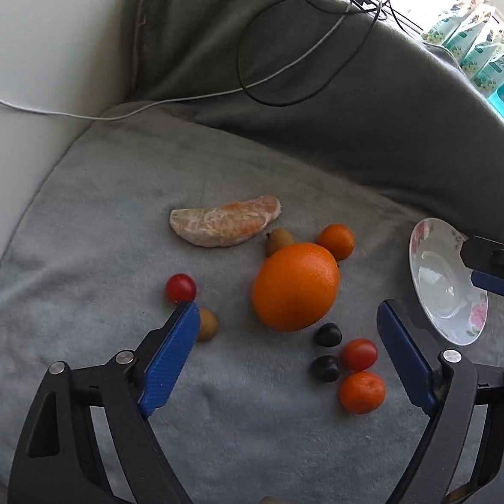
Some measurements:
Input: How wide must the gripper open to fit around the big orange at 295,284?
[A] 3.0 centimeters
[B] 6.0 centimeters
[C] 12.1 centimeters
[D] 24.2 centimeters
Output: B
Input: how far the brown fruit at 209,322 from the red tomato at 359,354
[A] 12.9 centimeters
[B] 5.9 centimeters
Output: A
Input: Which is further into the scene, the flowered plate or the brown fruit at 209,322?
[A] the flowered plate
[B] the brown fruit
Output: A
